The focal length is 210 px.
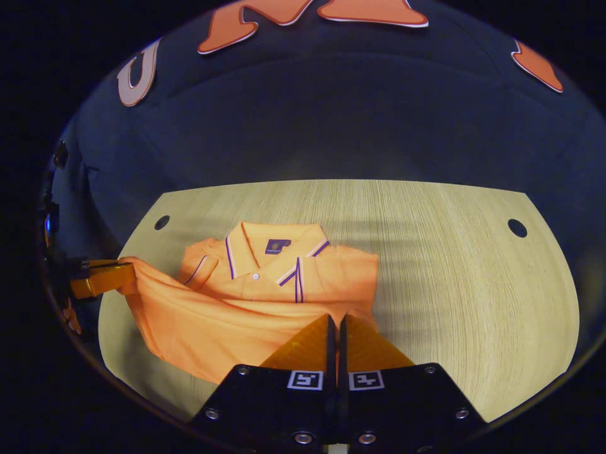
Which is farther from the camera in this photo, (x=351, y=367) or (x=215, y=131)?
(x=215, y=131)

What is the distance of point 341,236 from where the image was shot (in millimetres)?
298

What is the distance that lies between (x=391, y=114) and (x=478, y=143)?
178 mm

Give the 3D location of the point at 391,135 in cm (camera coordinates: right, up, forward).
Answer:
(14.4, 18.0, 28.7)

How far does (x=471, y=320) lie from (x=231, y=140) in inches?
20.87

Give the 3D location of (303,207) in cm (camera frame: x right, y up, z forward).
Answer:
(0.1, 4.1, 36.4)

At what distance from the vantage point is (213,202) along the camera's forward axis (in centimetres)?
44.0

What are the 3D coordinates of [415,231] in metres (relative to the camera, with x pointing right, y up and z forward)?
(0.171, -0.006, 0.276)

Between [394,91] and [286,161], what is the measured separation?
25.7 centimetres

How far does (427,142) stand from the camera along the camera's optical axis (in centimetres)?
27.5

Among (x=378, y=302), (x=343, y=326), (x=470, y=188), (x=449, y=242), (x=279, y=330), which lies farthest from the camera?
(x=470, y=188)

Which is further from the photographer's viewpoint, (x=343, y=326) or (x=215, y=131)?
(x=215, y=131)

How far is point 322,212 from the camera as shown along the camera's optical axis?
34.4cm

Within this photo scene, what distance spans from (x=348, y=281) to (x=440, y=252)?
14.5cm

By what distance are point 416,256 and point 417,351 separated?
0.483 feet

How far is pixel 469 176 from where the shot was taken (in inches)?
11.80

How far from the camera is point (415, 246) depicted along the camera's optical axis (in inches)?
10.07

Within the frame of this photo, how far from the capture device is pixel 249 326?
0.197 metres

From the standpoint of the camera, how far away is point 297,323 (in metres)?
0.186

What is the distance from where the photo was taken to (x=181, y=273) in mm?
294

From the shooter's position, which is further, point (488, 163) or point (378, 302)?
point (488, 163)

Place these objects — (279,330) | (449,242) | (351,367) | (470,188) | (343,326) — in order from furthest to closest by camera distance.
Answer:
(470,188) → (449,242) → (279,330) → (343,326) → (351,367)

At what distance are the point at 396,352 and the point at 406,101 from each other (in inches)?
13.68
